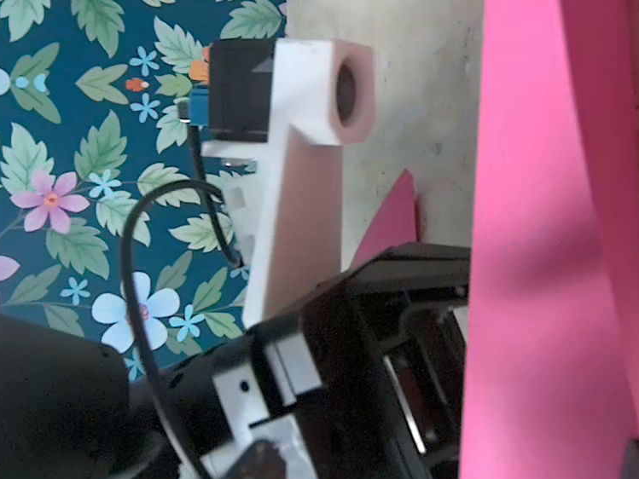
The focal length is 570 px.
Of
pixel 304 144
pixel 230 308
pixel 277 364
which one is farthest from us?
pixel 230 308

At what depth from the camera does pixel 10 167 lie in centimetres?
70.6

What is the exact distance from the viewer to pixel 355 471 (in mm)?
158

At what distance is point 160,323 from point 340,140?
2.130 feet

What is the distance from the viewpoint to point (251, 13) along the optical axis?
73.8 cm

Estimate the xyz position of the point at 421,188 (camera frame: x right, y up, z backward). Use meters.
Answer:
(0.059, 0.027, -0.317)

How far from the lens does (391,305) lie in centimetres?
15.8

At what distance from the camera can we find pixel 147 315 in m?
0.776

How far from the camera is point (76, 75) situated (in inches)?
27.79

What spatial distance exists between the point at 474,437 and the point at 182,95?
680mm

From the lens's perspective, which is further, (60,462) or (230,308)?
(230,308)

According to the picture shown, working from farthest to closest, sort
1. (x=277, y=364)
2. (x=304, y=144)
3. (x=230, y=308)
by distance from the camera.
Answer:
(x=230, y=308)
(x=304, y=144)
(x=277, y=364)

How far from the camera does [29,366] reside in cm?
17.4

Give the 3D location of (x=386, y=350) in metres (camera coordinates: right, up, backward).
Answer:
(0.019, -0.026, -0.155)

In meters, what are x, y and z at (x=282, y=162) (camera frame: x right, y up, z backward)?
(-0.009, 0.022, -0.175)

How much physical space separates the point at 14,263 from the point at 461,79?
61.5 centimetres

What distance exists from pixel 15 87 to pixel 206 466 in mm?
624

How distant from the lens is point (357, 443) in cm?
15.9

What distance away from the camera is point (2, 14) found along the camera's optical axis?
67.6 centimetres

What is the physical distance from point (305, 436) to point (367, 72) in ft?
0.325

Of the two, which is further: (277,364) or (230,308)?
(230,308)

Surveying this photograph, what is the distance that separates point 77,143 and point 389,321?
644mm
